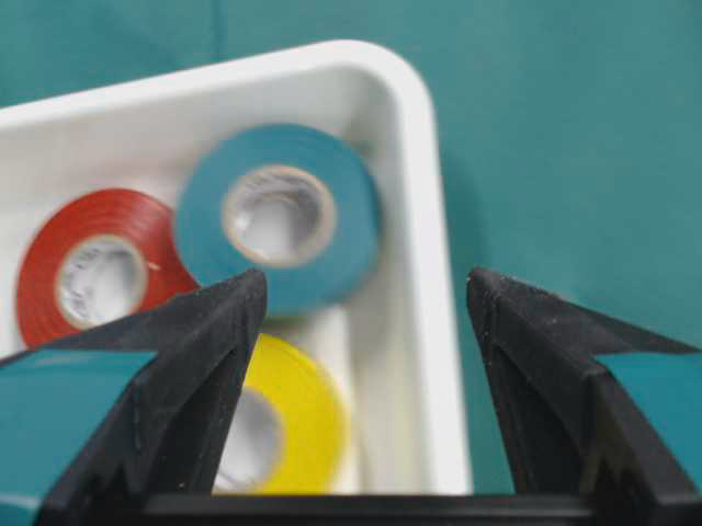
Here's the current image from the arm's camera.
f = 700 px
[request] Guess how far the yellow roll is from the lens. Use centimeters. Write "N/A" for anything that's not in the picture.
[reply] Estimated at 22.8 cm.
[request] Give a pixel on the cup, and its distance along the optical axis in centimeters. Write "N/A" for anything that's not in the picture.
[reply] N/A
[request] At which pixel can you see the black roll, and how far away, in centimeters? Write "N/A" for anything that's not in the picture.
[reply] N/A
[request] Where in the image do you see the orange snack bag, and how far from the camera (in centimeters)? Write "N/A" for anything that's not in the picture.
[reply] N/A
[request] Check whether the distance from the camera to the teal tape exceeds 30 cm. (yes/no)
Write "N/A" for anything that's not in the picture.
[reply] No.
